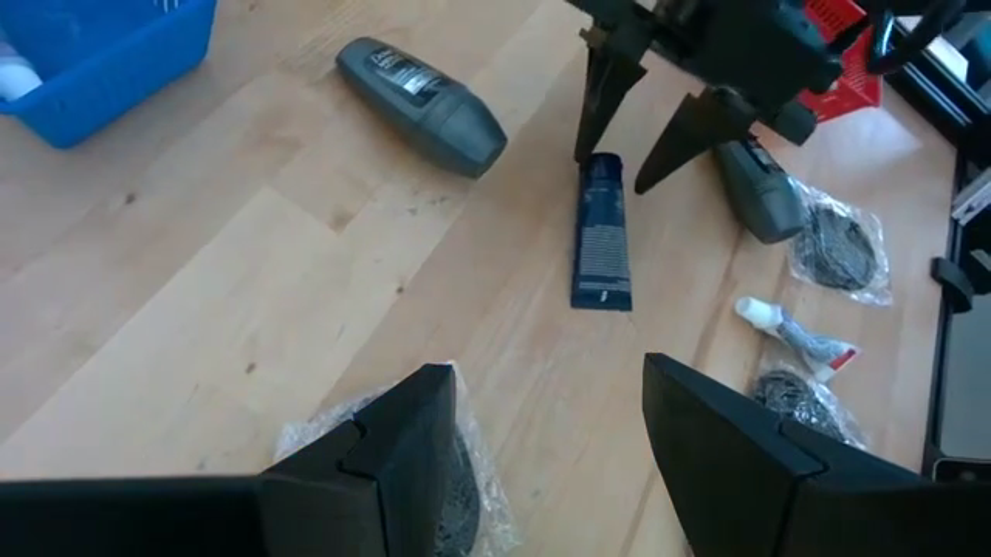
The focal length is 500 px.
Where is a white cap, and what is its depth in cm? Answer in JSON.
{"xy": [754, 310], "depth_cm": 36.1}
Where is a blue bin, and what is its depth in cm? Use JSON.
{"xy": [152, 48], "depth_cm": 22.6}
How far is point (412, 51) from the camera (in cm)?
33.3
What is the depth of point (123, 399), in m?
0.221
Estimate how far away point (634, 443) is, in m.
0.311
